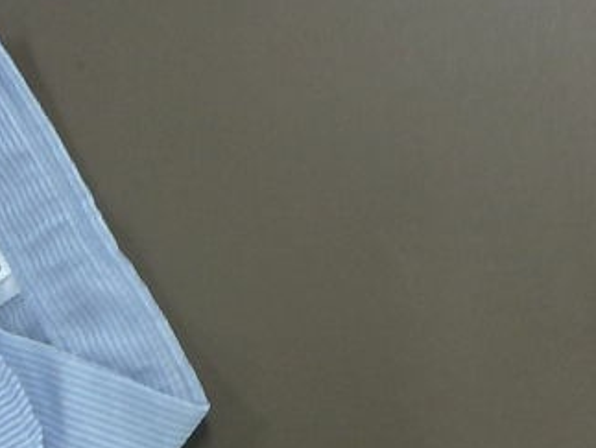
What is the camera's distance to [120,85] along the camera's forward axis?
0.303 meters

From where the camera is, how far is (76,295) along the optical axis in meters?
0.286

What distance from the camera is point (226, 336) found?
0.920 feet

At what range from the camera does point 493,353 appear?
0.266 metres

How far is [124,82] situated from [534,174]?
0.476 ft

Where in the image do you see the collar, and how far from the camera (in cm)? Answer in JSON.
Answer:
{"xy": [30, 312], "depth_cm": 28.8}

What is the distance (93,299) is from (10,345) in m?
0.030

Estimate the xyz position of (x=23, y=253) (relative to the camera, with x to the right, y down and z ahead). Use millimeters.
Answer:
(-93, 10, 290)

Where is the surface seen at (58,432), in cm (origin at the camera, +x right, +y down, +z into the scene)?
(-7.6, 6.6, 27.2)

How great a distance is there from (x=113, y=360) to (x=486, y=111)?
0.147 m

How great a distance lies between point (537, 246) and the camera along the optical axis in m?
0.270

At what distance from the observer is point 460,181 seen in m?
0.278

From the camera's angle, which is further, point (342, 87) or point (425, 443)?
point (342, 87)

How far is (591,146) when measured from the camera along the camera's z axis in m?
0.273

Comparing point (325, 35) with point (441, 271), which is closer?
point (441, 271)

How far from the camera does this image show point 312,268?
280mm

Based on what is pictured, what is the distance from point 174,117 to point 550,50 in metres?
0.129
